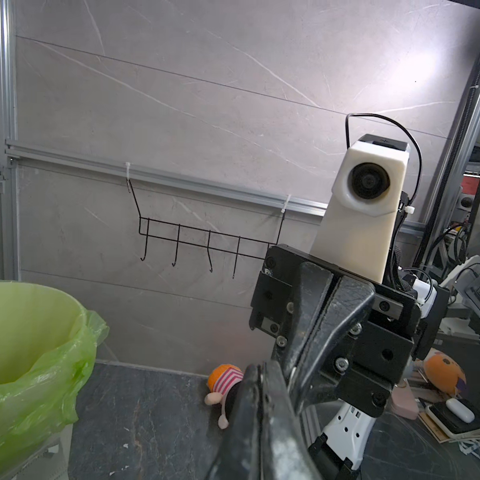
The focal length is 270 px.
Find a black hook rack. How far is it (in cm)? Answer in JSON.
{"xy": [181, 227], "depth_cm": 68.2}
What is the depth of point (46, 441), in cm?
30.4
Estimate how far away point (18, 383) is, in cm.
27.7
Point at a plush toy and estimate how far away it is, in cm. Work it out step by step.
Pixel: (445, 374)
Opposite edges: (436, 387), (454, 361)
Size in pixels = √((454 - 436)² + (387 - 361)²) = 32 px
Real size ≈ 9.5 cm
Distance = focal length × real size / size in pixels = 270 × 9.5 / 32 = 80.2 cm
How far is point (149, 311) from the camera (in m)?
0.738
